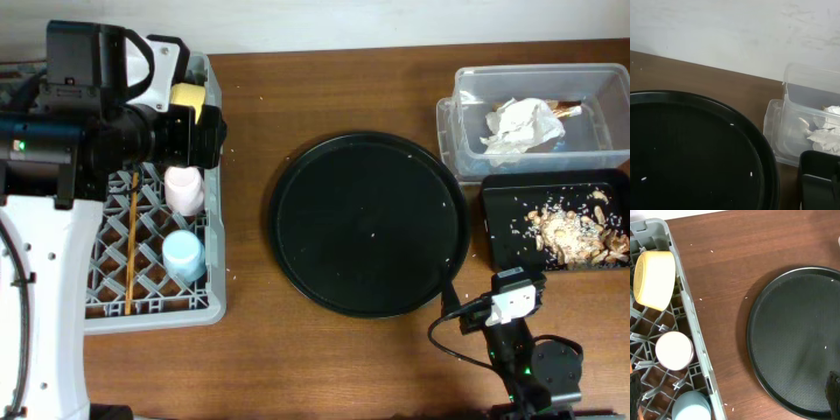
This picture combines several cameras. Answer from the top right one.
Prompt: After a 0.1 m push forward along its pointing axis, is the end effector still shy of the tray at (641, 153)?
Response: Yes.

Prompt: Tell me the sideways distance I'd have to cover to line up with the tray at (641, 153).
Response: Something like 13.4 cm left.

